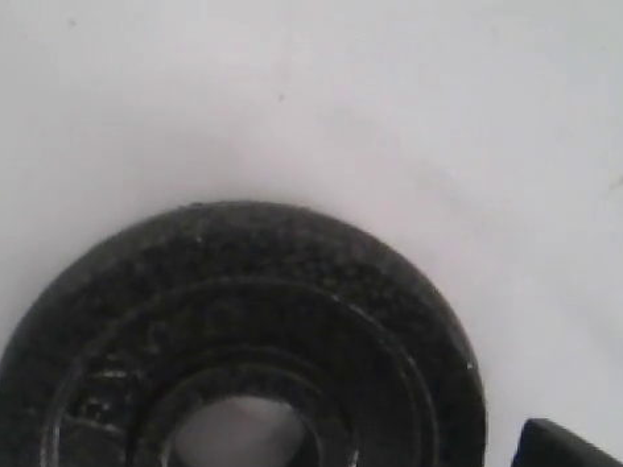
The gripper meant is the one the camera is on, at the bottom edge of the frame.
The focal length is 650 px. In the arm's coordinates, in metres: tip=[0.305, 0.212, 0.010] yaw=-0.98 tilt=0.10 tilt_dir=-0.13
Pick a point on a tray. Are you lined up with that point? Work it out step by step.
Tray: at (222, 78)
Going straight down, the gripper lands at: (239, 428)
Offset right in the picture: about -0.004 m
Offset up in the picture: about 0.068 m
Picture right, in the arm's axes = (cos(yaw), sin(yaw)) = (cos(-0.98), sin(-0.98)) = (0.557, -0.830)
Picture up, in the arm's axes = (-sin(yaw), cos(yaw)) = (0.830, 0.557)
Move = offset right * picture right + offset up * picture up = -0.004 * (0.557, -0.830) + 0.068 * (0.830, 0.557) = (0.054, 0.041) m
New position = tip + move = (0.305, 0.212) + (0.054, 0.041) = (0.359, 0.253) m
Length of the move = sqrt(0.054^2 + 0.041^2) = 0.068 m
Lined up (within 0.02 m)? 0.068 >= 0.02, so no
